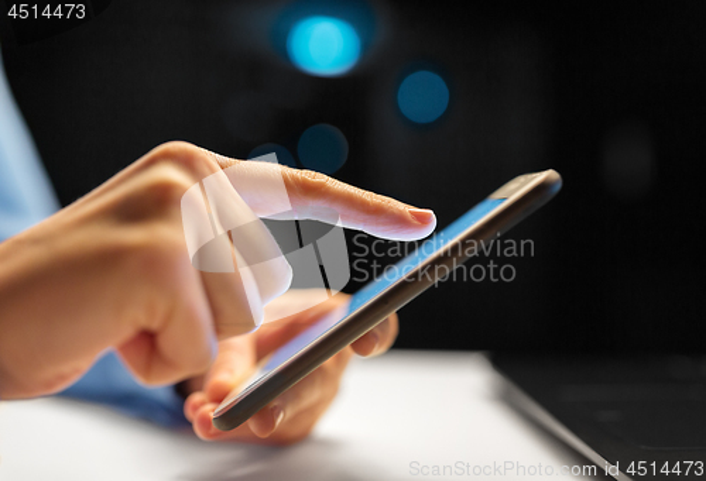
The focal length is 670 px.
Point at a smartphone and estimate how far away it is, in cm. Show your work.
Position in the image: (389, 294)
Opposite edges: (213, 423), (555, 172)
Size in the image = √((555 − 213)² + (423 − 172)²) = 424 px
Actual size ≈ 13.5 cm
Depth = focal length × actual size ÷ size in the image = 670 × 13.5 ÷ 424 = 21.3 cm
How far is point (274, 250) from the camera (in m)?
0.228
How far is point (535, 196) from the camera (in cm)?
21.8
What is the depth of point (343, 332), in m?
0.211
